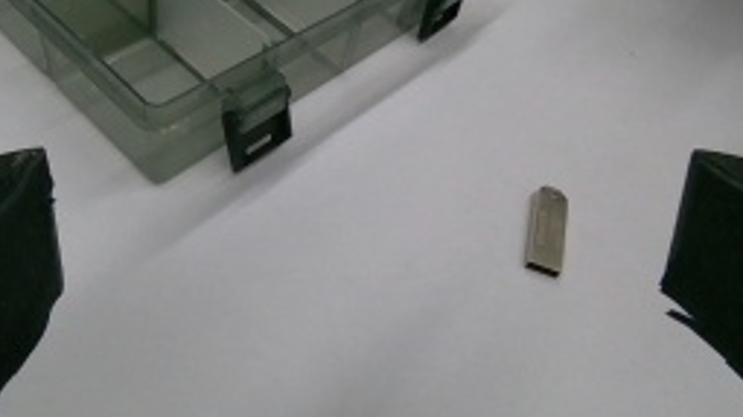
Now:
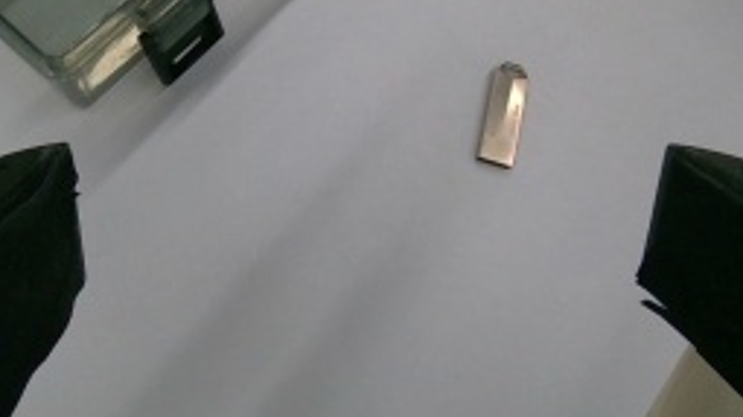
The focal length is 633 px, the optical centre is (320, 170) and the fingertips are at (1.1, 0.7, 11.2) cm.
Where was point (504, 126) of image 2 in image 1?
[549, 238]
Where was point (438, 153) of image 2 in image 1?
[488, 257]
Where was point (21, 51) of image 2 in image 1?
[113, 122]
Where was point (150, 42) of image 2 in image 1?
[232, 120]
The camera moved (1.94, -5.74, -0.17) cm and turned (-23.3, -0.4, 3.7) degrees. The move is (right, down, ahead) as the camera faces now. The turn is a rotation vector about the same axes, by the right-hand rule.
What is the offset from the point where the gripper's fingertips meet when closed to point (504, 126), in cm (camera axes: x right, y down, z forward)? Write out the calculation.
In image 1: (549, 238)
Lens distortion: small
Without the rotation = (549, 238) rotated by (23.3, 0.4, -3.7) degrees = (560, -42)
Shift in y = -42 − 126 = -168 px
Pixels from centre = -42 − 170 = -212 px
Depth = (focal length × move down − pixels from centre × move ahead) / shift = (633 × (-5.74) − (-212) × (-0.17)) / (-168) = (-3633.42 − 36.04) / (-168) = -3669.46 / (-168) = 21.8 cm
Right of the camera = (x − centre x) × depth / focal length = (504 − 320) × 21.8 / 633 = 6.3 cm
Down from the camera = (y − centre y) × depth / focal length = (126 − 170) × 21.8 / 633 = -1.5 cm
From the fingertips = (right, down, depth) − fingertips = (6.3, -1.5, 21.8) − (1.1, 0.7, 11.2) = (5.2, -2.2, 10.6) cm
If I closed now, would that point be between the fingertips? no
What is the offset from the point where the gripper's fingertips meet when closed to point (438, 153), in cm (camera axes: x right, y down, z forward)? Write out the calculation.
In image 1: (488, 257)
Lens distortion: small
Without the rotation = (488, 257) rotated by (23.3, 0.4, -3.7) degrees = (495, -17)
Shift in y = -17 − 153 = -170 px
Pixels from centre = -17 − 170 = -187 px
Depth = (focal length × move down − pixels from centre × move ahead) / shift = (633 × (-5.74) − (-187) × (-0.17)) / (-170) = (-3633.42 − 31.79) / (-170) = -3665.21 / (-170) = 21.6 cm
Right of the camera = (x − centre x) × depth / focal length = (438 − 320) × 21.6 / 633 = 4.0 cm
Down from the camera = (y − centre y) × depth / focal length = (153 − 170) × 21.6 / 633 = -0.6 cm
From the fingertips = (right, down, depth) − fingertips = (4.0, -0.6, 21.6) − (1.1, 0.7, 11.2) = (2.9, -1.3, 10.4) cm
If I closed now, would that point be between the fingertips? no
